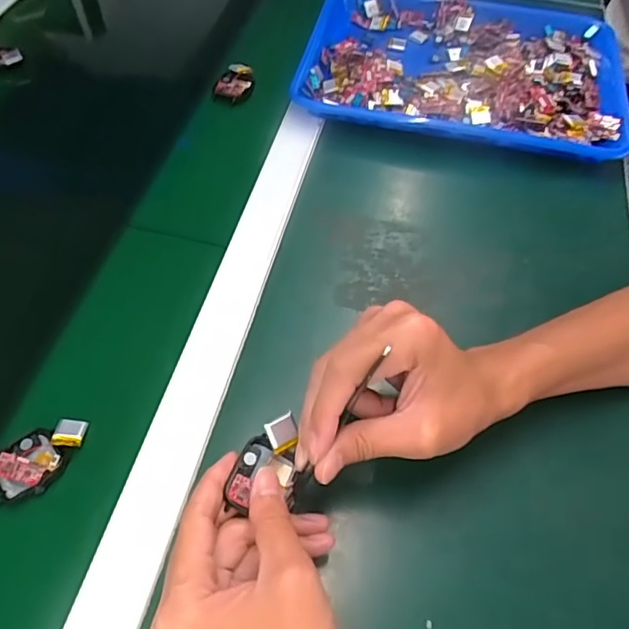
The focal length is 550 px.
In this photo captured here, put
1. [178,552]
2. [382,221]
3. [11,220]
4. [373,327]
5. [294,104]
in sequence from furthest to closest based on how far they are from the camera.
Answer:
[11,220], [294,104], [382,221], [373,327], [178,552]

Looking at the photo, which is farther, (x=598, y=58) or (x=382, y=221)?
(x=598, y=58)

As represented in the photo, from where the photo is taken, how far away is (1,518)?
33.5 cm

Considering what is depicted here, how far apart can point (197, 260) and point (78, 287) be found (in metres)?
1.050

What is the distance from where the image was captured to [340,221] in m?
0.480

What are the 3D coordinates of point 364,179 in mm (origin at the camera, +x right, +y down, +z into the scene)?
(48, -132, 527)

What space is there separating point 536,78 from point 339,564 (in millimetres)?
503

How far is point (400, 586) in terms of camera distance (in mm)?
326

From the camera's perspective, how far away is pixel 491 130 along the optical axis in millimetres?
515

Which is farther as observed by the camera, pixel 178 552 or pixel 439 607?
pixel 439 607

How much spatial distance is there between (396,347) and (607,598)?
0.189 meters

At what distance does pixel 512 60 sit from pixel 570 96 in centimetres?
7.6

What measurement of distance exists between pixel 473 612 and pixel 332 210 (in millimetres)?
323

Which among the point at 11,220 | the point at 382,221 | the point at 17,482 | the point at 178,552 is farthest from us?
the point at 11,220

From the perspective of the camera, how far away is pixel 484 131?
1.698ft

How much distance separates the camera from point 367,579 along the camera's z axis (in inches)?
12.89

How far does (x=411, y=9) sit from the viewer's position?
649 mm

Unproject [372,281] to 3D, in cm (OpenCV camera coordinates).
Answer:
(4.8, -2.7, 44.7)

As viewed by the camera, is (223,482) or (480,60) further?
(480,60)

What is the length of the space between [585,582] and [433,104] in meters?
0.414

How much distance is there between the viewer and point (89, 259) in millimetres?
1382

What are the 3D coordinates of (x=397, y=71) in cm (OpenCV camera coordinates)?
(8.7, -25.4, 56.6)

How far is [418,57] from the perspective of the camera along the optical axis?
0.615 meters
